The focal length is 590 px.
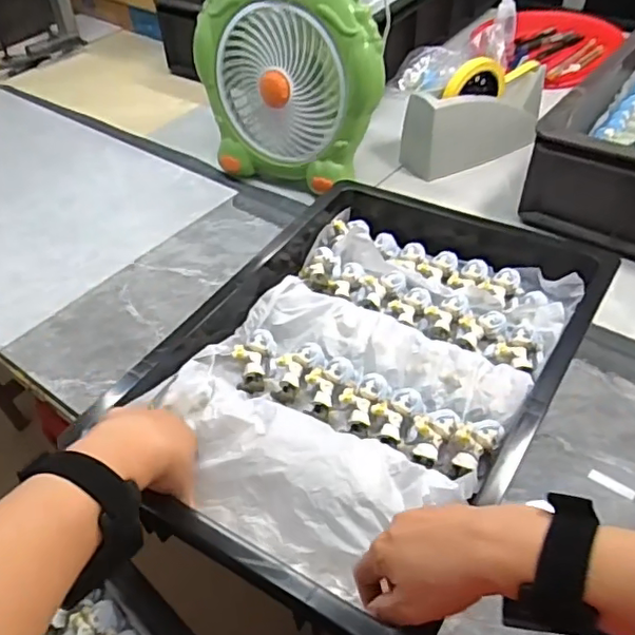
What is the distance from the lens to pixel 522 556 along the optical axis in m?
0.277

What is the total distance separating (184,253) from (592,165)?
1.475 ft

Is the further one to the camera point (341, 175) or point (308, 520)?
point (341, 175)

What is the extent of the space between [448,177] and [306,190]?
183mm

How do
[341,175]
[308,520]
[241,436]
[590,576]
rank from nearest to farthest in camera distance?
[590,576] → [308,520] → [241,436] → [341,175]

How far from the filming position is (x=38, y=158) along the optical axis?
0.902 meters

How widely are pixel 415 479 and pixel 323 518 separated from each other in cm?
7.5

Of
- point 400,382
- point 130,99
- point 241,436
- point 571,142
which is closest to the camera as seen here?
point 241,436

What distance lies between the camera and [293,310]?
569mm

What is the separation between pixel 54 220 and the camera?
2.600ft

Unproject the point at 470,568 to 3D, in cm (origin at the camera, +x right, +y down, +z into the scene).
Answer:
(7.8, 12.9, 29.2)

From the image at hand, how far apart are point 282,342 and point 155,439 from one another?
23.3 cm

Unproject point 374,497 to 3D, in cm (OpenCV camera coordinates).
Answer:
(4.1, 13.1, 41.6)

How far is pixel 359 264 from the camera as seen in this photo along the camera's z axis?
0.622 m

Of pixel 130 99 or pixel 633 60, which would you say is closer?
pixel 633 60

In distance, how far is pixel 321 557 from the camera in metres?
0.404

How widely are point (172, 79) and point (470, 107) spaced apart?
512 mm

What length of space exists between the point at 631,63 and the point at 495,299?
408 millimetres

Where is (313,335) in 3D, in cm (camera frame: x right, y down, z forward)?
(-0.5, 2.0, 55.6)

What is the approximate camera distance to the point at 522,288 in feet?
1.948

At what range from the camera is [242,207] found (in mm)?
793

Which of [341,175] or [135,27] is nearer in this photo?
[341,175]

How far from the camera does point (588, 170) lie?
656mm
